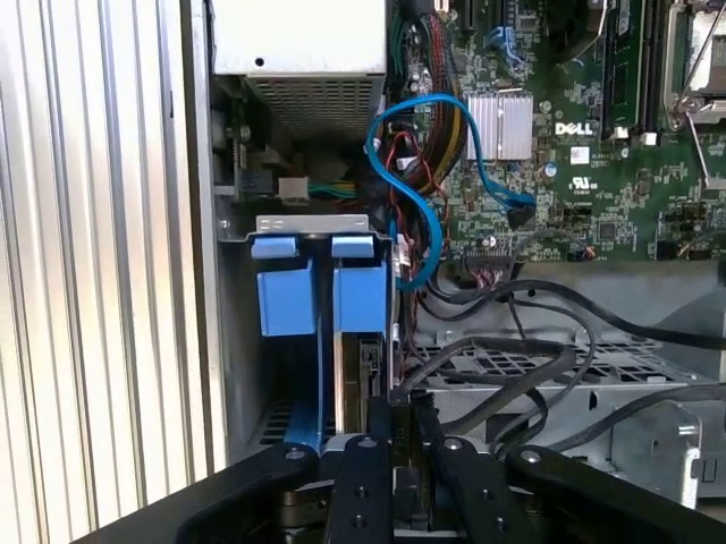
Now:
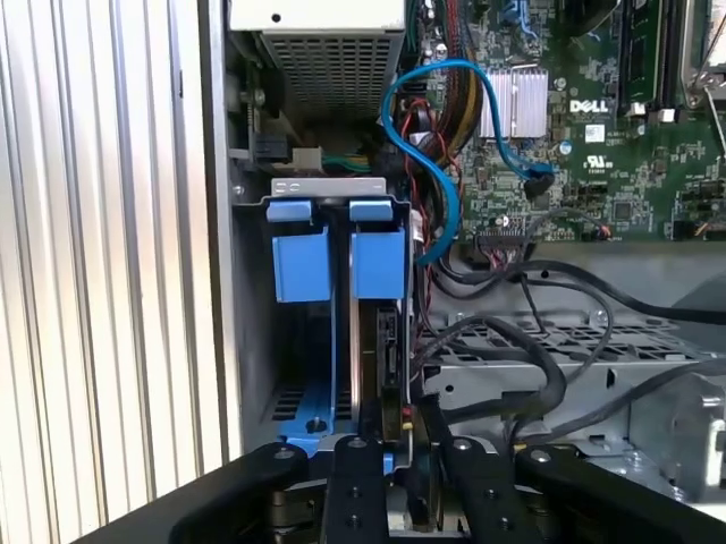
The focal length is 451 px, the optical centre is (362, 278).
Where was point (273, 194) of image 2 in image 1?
[258, 230]
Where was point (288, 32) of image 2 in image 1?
[272, 75]
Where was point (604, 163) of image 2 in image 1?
[588, 184]
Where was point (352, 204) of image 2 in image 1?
[334, 241]
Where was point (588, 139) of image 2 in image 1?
[573, 161]
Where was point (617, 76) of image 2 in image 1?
[601, 99]
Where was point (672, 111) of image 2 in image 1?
[654, 135]
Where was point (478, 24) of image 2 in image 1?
[464, 48]
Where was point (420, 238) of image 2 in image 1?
[406, 262]
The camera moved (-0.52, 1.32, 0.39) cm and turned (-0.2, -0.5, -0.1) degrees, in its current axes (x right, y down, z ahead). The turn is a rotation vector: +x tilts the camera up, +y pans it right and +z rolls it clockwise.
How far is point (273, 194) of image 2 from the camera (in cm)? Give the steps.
In image 1: (258, 230)
Lens distortion: small
With the camera's turn undone = (258, 230) rotated by (0.2, 0.5, 0.1) degrees = (262, 228)
Parallax in y = 228 - 194 = 34 px
Pixels from centre = 228 - 278 = -50 px
Depth = (focal length · move down - pixels from centre · move ahead) / parallax = (451 · 1.32 - (-50) · 0.39) / 34 = (595.32 - (-19.5)) / 34 = 614.82 / 34 = 18.1 cm
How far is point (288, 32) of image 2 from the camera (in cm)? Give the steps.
In image 1: (272, 75)
Lens distortion: small
With the camera's turn undone = (272, 75) rotated by (0.2, 0.5, 0.1) degrees = (276, 73)
Parallax in y = 73 - 32 = 41 px
Pixels from centre = 73 - 278 = -205 px
Depth = (focal length · move down - pixels from centre · move ahead) / parallax = (451 · 1.32 - (-205) · 0.39) / 41 = (595.32 - (-79.95)) / 41 = 675.27 / 41 = 16.5 cm
